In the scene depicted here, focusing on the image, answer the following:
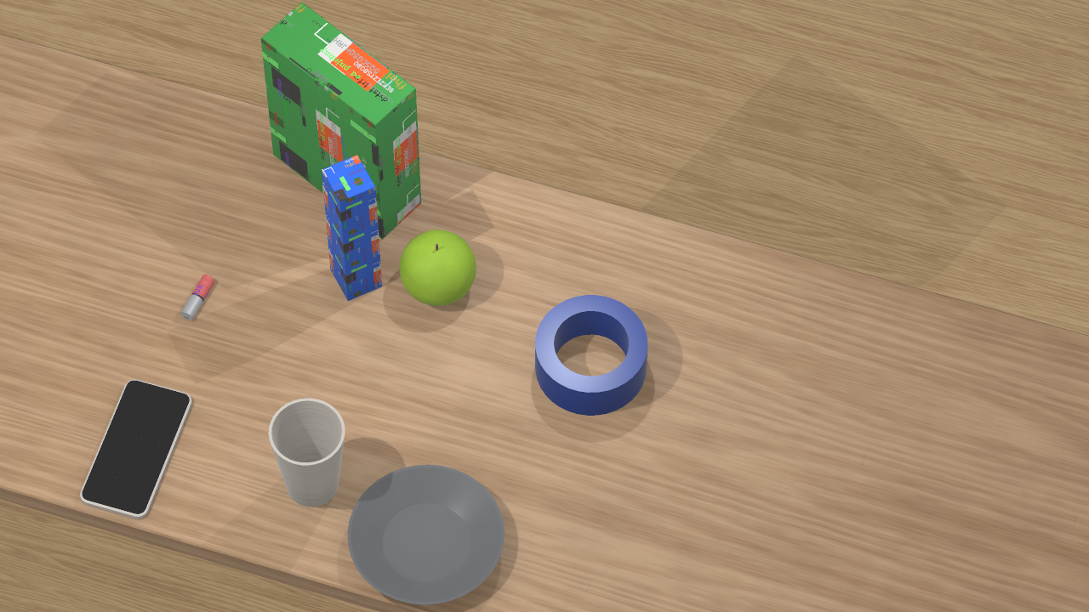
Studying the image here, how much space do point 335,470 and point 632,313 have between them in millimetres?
352

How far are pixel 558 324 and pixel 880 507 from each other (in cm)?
37.5

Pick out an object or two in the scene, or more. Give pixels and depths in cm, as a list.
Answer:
- phone (136, 449): 396.6 cm

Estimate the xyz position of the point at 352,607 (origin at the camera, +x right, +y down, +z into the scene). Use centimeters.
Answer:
(-23.8, 37.5, 489.5)

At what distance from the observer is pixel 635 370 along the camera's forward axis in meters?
3.968

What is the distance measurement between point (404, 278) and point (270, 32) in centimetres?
28.6

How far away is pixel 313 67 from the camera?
12.950 ft

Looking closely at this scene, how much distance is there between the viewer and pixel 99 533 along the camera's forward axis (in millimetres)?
4947

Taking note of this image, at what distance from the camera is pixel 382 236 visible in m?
4.096

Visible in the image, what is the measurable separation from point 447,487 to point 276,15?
60.75 inches

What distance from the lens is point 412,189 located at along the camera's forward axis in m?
4.083

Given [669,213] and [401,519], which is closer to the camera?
[401,519]

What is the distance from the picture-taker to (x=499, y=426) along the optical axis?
3.990m

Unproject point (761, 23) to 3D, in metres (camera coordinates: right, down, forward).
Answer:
(0.293, -0.383, 5.341)

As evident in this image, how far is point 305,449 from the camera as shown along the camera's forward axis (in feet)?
12.943

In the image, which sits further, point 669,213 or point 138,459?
point 669,213

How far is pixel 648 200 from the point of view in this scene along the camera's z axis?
519.8 centimetres
